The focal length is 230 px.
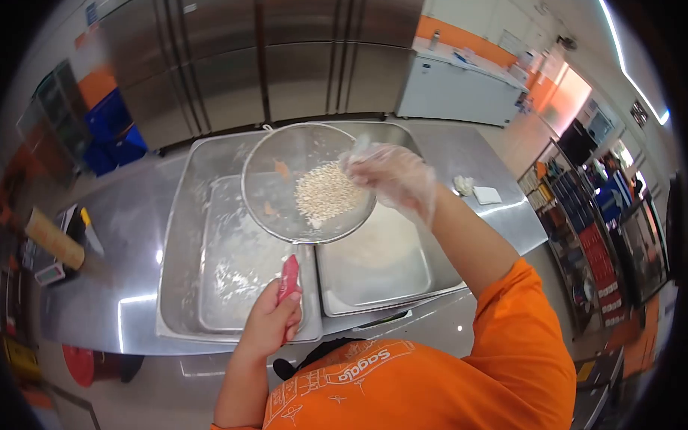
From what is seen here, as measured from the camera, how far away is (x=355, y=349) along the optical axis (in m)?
0.35

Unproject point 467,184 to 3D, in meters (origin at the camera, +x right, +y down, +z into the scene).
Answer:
(0.448, -0.115, 0.746)

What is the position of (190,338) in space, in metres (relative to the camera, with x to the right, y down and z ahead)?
(-0.264, 0.211, 0.288)

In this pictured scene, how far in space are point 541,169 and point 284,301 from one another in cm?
248.1

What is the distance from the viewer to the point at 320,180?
41.1 cm

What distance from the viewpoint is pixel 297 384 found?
0.24 meters

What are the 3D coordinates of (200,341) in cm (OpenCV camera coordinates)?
(-24.0, 21.1, 28.8)

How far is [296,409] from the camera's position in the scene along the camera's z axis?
0.19 metres

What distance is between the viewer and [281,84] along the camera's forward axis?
156.6cm

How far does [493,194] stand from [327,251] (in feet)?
2.27

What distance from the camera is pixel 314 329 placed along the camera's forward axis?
349 millimetres

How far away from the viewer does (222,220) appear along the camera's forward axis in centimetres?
58.3

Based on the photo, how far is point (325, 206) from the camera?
0.40m

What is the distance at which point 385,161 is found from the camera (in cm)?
28.4

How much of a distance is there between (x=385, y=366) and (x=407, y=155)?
0.864ft

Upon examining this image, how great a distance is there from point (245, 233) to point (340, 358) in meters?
0.40

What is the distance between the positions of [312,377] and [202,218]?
51.1 centimetres
